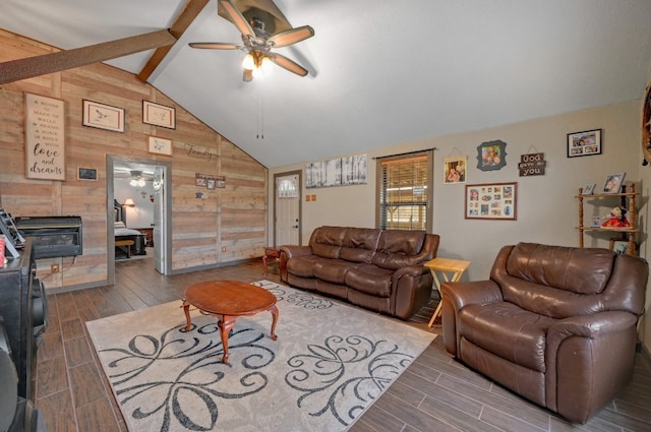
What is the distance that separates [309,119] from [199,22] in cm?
188

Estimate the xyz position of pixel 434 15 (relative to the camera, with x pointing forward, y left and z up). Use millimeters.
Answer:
(2398, -987, 1808)

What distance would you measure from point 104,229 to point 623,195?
652cm

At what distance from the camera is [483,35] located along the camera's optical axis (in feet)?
8.04

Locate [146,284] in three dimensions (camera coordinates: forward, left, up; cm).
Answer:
(437, 293, -112)

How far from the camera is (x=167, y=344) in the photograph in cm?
246

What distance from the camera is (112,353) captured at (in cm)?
230

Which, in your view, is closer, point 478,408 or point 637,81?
point 478,408

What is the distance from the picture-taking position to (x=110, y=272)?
14.1ft

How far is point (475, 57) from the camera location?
267 centimetres

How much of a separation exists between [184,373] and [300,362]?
0.89 meters

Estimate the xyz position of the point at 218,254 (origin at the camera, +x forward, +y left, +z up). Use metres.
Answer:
(5.68, 2.29, -0.83)

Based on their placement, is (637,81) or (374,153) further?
(374,153)

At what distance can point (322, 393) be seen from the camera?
6.04 feet

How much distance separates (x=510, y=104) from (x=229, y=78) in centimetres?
379

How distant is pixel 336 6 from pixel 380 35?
20.3 inches

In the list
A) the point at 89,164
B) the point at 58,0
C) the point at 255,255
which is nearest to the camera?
the point at 58,0

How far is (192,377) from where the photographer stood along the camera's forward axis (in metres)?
1.99

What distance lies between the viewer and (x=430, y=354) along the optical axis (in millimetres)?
2375

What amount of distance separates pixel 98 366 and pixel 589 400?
3.41 m

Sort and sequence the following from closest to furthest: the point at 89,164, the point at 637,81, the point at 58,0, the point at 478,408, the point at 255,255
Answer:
the point at 478,408
the point at 637,81
the point at 58,0
the point at 89,164
the point at 255,255

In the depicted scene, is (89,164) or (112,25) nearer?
(112,25)

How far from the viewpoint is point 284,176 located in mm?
6195
